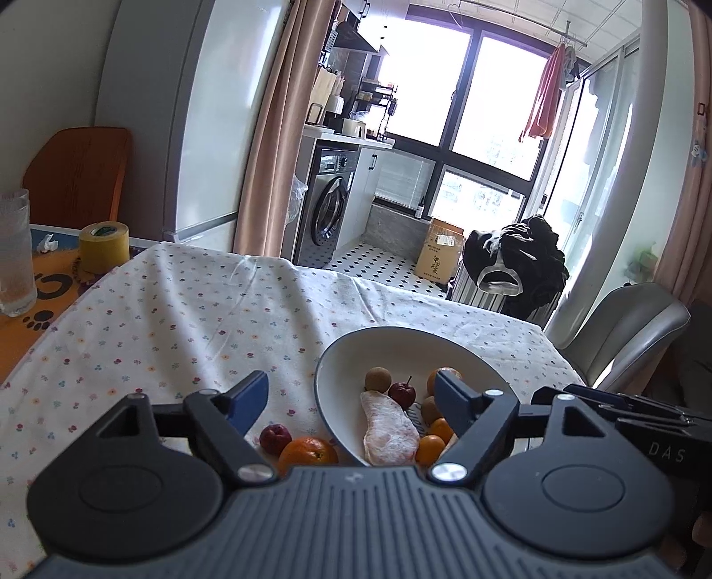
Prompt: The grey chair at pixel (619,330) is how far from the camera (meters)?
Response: The grey chair at pixel (619,330) is at a depth of 0.90 m.

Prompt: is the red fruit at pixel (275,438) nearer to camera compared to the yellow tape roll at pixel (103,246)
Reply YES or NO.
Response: YES

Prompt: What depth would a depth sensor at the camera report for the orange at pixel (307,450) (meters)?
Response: Along the camera's viewing axis, the orange at pixel (307,450) is 0.20 m out.

